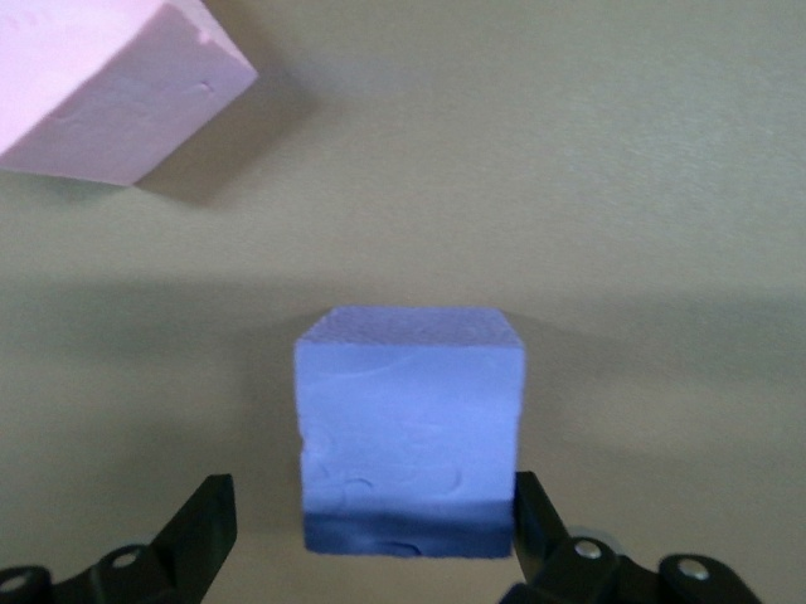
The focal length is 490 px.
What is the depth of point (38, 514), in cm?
19.6
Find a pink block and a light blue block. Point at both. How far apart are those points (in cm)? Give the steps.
Pink block: pixel (110, 82), depth ≈ 11.4 cm
Light blue block: pixel (409, 393), depth ≈ 12.2 cm
Difference in the image plane ≈ 10.3 cm
Depth difference = 12.2 - 11.4 = 0.8 cm
Total distance = √(difference in the image plane² + depth difference²) = √(10.3² + 0.8²) = 10.3 cm
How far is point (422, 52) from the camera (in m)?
0.167
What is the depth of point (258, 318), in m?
0.182
